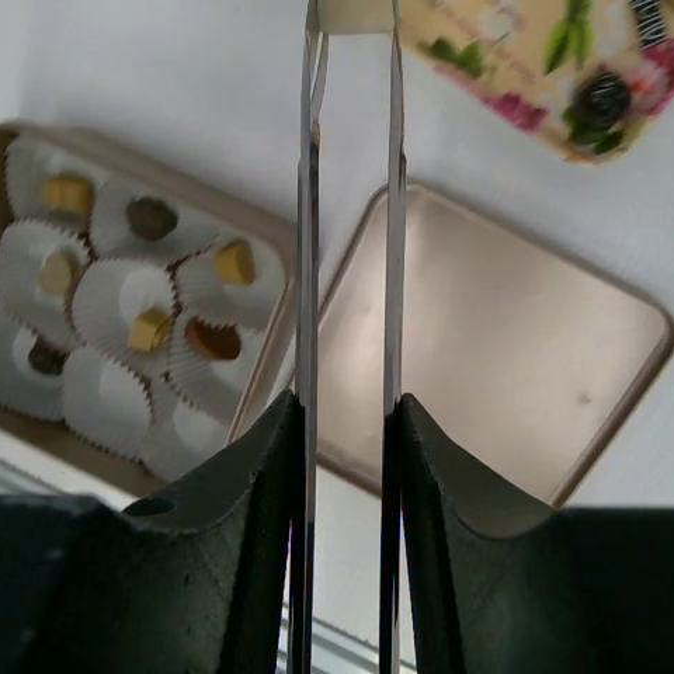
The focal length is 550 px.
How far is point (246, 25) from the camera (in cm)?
29.6
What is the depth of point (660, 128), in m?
0.27
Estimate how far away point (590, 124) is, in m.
0.27
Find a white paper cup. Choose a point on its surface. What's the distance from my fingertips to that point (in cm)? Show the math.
Where the fingertips would meet: pixel (348, 403), depth ≈ 14.9 cm
White paper cup: pixel (108, 410), depth ≈ 37.0 cm
Forward = object depth - fingertip depth = 37.0 - 14.9 = 22.1 cm
Right of the fingertips ≈ -16.6 cm
Down from the fingertips ≈ 3.2 cm
Total distance = √(forward² + right² + down²) = √(22.1² + (-16.6)² + 3.2²) = 27.8 cm
